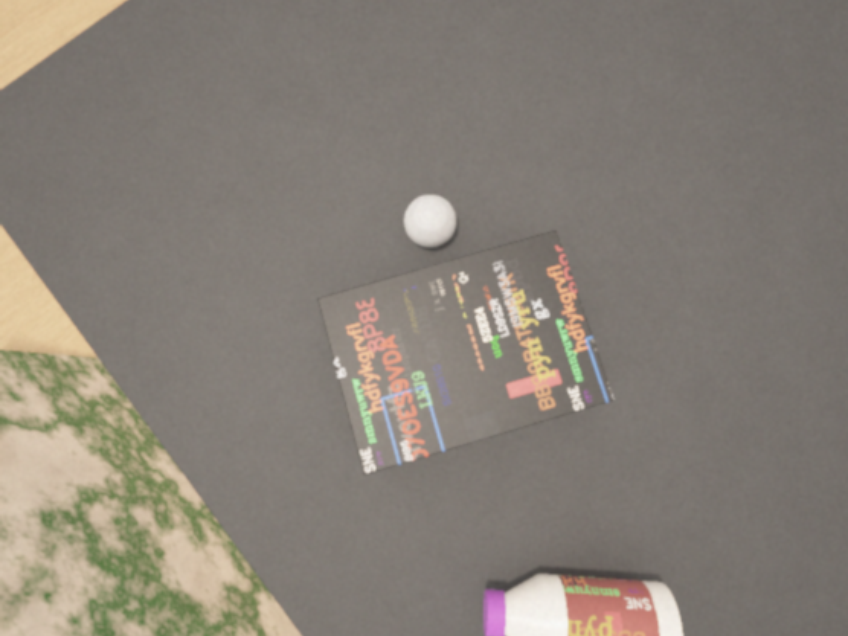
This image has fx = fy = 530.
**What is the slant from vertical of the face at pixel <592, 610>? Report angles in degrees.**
57

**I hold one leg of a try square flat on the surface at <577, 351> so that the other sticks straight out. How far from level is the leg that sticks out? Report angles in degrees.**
90

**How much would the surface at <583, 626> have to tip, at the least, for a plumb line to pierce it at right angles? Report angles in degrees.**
13

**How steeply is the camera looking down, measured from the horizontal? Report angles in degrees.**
83

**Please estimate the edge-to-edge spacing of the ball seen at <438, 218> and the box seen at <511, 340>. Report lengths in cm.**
2

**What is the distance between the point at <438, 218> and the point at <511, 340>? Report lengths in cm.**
11

